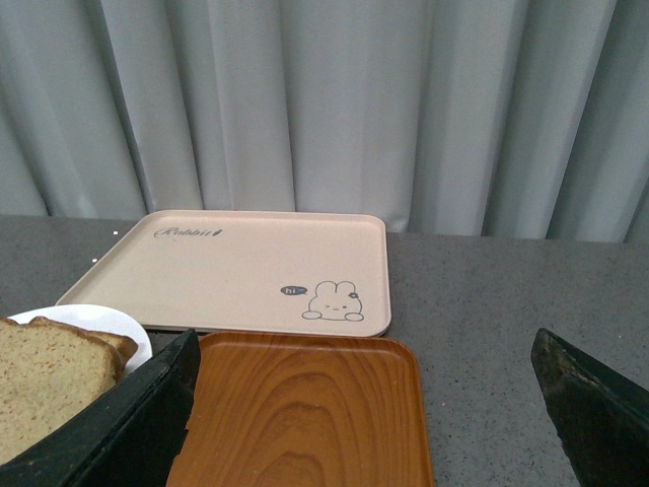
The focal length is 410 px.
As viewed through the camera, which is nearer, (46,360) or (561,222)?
(46,360)

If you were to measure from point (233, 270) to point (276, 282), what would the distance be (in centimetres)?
6.5

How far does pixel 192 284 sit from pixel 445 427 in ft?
1.10

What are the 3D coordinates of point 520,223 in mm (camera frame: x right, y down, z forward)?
(300, -38, 618)

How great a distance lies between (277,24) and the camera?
490mm

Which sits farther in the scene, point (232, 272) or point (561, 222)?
point (561, 222)

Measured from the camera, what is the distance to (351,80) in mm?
520

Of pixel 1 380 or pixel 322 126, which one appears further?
pixel 322 126

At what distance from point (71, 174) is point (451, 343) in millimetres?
614

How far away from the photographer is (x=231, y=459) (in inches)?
12.29

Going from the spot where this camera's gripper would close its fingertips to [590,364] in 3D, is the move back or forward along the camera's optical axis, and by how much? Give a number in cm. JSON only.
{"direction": "back", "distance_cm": 1.8}

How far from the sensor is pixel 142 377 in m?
0.08

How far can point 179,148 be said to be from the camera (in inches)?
23.20

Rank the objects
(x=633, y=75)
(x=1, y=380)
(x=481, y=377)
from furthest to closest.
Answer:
(x=633, y=75), (x=481, y=377), (x=1, y=380)

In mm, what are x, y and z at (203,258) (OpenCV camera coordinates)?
(-168, 14, 554)

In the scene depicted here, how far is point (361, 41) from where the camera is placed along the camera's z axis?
49.2cm

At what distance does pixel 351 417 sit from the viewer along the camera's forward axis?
1.122 ft

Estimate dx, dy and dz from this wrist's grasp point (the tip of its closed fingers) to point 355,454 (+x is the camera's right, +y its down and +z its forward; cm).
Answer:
(1.6, 13.9, 21.5)

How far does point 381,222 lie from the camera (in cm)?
60.6

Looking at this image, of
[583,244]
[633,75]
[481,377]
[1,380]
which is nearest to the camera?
[1,380]

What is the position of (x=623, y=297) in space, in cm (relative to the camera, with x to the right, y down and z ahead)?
(35.8, 6.0, 48.1)

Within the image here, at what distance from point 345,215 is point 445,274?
7.20 inches

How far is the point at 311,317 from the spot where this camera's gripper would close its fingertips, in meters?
0.36

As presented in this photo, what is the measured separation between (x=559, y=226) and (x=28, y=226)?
2.763ft

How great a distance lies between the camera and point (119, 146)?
1.965ft

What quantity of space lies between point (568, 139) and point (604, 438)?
0.56m

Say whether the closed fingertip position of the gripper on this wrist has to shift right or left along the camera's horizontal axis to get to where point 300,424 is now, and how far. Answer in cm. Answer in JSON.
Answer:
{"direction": "left", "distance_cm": 2.9}
